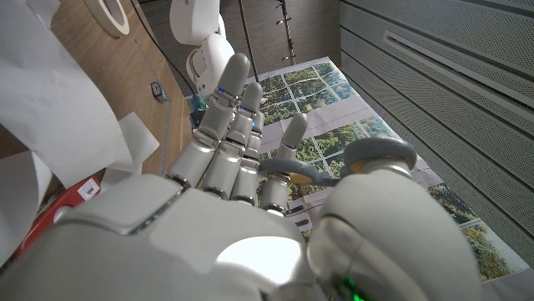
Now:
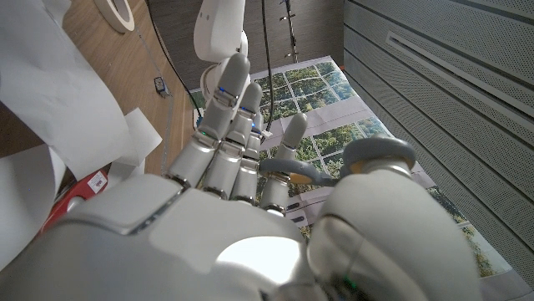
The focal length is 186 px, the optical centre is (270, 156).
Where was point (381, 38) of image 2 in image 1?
[378, 38]
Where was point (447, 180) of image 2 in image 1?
[451, 177]
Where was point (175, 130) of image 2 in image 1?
[174, 136]
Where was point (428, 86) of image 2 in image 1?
[428, 83]
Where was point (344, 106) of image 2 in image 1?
[344, 105]
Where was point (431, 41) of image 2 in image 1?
[429, 38]
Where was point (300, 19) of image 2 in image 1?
[297, 22]
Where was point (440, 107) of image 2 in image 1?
[441, 104]
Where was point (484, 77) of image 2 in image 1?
[485, 71]
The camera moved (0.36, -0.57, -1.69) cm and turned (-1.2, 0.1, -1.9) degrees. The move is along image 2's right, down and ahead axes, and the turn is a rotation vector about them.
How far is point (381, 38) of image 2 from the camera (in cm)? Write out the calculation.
Match in image 1: (378, 38)
Lens distortion: small, but non-square pixels can throw off triangulation
Depth ≈ 161.2 cm
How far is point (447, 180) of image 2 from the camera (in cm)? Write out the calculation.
Match in image 1: (451, 177)
Lens distortion: small
With the camera's turn undone = (451, 177) rotated by (1.2, -0.1, 1.9) degrees = (449, 179)
Shift in x = 449 - 447 = 2 px, too small to triangulate
Depth ≈ 134.6 cm
